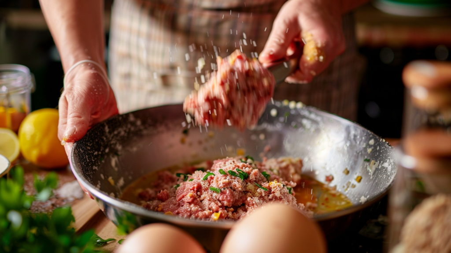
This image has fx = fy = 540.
Grasp planning: width of the minced meat on spoon at (x=232, y=93)?
A. 5 cm
B. 8 cm
C. 4 cm
D. 2 cm
-> B
how big is the stainless steel pan lengthwise
A. 16 cm
B. 33 cm
-> B
What would the raw ground meat at (x=229, y=185) measure tip to tip?
A. 52 cm
B. 98 cm
C. 27 cm
D. 14 cm
-> D
In terms of depth, which comes first from the camera: the stainless steel pan or the minced meat on spoon at (x=232, y=93)?
A. the minced meat on spoon
B. the stainless steel pan
-> A
Which one is less deep in the scene, the raw ground meat at (x=229, y=185) or the lemon at (x=42, y=139)?
A. the lemon
B. the raw ground meat
-> B
